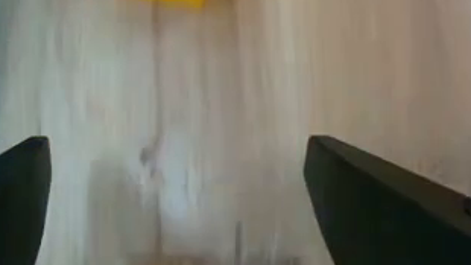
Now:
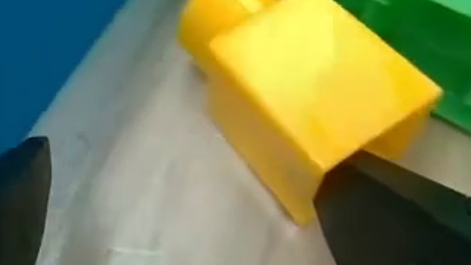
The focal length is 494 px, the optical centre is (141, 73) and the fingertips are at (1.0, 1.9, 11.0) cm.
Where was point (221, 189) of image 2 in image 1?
[104, 28]
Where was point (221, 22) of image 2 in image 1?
out of view
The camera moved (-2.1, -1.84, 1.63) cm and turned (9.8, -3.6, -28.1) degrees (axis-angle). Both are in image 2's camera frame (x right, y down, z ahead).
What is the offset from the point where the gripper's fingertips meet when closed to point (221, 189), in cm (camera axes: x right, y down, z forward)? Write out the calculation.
Match in image 1: (104, 28)
Lens distortion: small
With the camera's turn undone = (104, 28) rotated by (-9.8, 3.6, 28.1) degrees = (139, 105)
Shift in y = 105 - 189 = -84 px
Pixels from centre = 105 - 73 = 32 px
Depth = (focal length * move down - pixels from centre * move ahead) / shift = (494 * (-1.84) - 32 * 1.63) / (-84) = (-908.96 - 52.16) / (-84) = -961.12 / (-84) = 11.4 cm
Right of the camera = (x - centre x) * depth / focal length = (221 - 141) * 11.4 / 494 = 1.8 cm
Down from the camera = (y - centre y) * depth / focal length = (189 - 73) * 11.4 / 494 = 2.7 cm
From the fingertips = (right, down, depth) - fingertips = (1.8, 2.7, 11.4) - (1.0, 1.9, 11.0) = (0.8, 0.8, 0.4) cm
Would closing now pinch that exact spot? yes
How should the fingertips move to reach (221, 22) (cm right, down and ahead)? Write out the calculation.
Match in image 1: out of view, so can't triangulate
Depth ≈ 11.7 cm
Right of the camera = (x - centre x) * depth / focal length = (221 - 141) * 11.7 / 494 = 1.9 cm
Down from the camera = (y - centre y) * depth / focal length = (22 - 73) * 11.7 / 494 = -1.2 cm
From the fingertips = (right, down, depth) - fingertips = (1.9, -1.2, 11.7) - (1.0, 1.9, 11.0) = (0.9, -3.1, 0.7) cm
Would closing now pinch that exact spot? no
